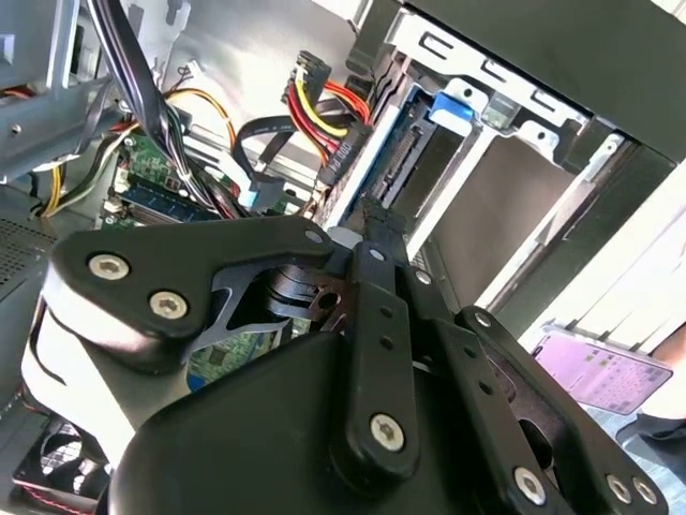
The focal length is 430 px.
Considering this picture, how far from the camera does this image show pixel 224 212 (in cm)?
28.6

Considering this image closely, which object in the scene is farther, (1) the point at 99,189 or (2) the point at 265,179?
(1) the point at 99,189

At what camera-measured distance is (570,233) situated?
0.571 feet

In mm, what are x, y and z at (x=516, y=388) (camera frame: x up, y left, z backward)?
(-32, -43, -103)

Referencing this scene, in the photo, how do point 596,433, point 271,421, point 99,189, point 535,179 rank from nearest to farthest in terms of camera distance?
point 271,421
point 596,433
point 535,179
point 99,189

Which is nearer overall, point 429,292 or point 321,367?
point 321,367

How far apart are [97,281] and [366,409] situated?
47 millimetres

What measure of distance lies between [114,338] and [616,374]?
0.506 metres

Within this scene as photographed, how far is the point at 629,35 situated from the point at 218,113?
0.260 m

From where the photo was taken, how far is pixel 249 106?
1.041ft

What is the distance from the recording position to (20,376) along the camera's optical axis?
33.6cm

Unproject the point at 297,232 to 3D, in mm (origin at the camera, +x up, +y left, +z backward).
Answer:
(6, 12, -114)

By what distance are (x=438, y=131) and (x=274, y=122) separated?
0.081 metres

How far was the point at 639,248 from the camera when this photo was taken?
37.3cm

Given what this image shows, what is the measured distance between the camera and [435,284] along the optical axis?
12.7 cm

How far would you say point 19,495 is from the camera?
0.303 metres

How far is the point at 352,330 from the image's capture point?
0.084 metres

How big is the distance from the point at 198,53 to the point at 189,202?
108mm

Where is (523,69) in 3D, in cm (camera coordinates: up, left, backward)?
(6.4, -6.2, -14.4)

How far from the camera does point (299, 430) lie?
0.213 ft

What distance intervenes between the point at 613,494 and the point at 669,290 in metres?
0.410

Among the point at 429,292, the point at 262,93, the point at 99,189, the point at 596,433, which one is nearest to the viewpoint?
the point at 596,433

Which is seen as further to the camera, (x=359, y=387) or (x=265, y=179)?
(x=265, y=179)
